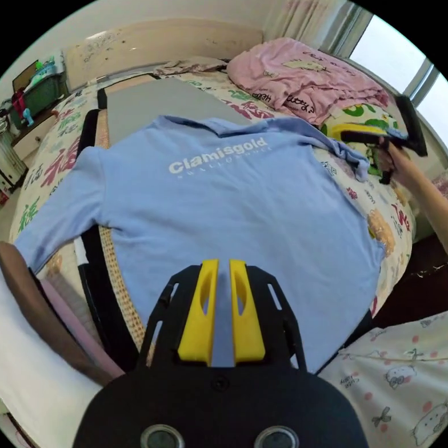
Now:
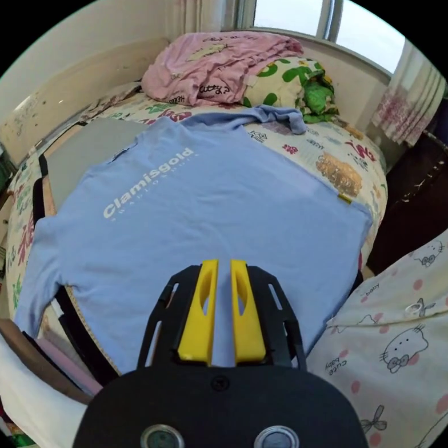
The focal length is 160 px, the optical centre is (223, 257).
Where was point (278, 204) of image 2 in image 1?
[337, 242]
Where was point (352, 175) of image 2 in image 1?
[390, 237]
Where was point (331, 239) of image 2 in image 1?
[363, 288]
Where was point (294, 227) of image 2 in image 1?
[343, 267]
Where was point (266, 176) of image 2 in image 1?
[333, 212]
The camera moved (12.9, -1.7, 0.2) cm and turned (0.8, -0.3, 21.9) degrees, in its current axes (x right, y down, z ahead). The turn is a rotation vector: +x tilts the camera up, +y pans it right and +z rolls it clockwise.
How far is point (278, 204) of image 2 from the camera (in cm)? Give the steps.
In image 1: (337, 242)
Lens distortion: too large to triangulate
Depth ≈ 34.1 cm
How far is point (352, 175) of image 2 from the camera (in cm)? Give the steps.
In image 1: (390, 237)
Lens distortion: too large to triangulate
Depth ≈ 44.2 cm
